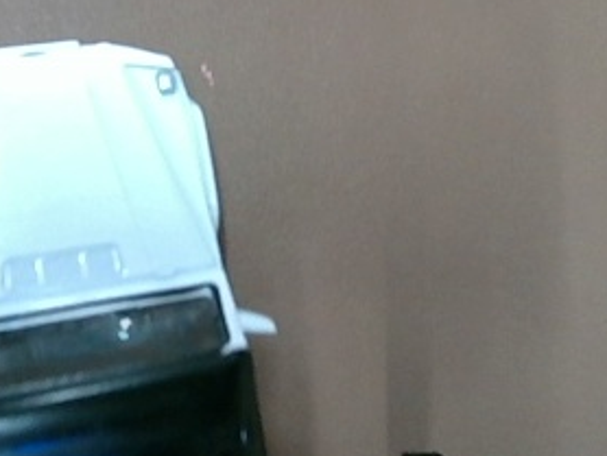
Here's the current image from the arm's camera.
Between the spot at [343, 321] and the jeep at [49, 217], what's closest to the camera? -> The jeep at [49, 217]
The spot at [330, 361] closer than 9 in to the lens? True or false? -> True
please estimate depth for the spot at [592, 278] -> Roughly 17.4 cm
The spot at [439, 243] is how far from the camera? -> Roughly 16.5 cm
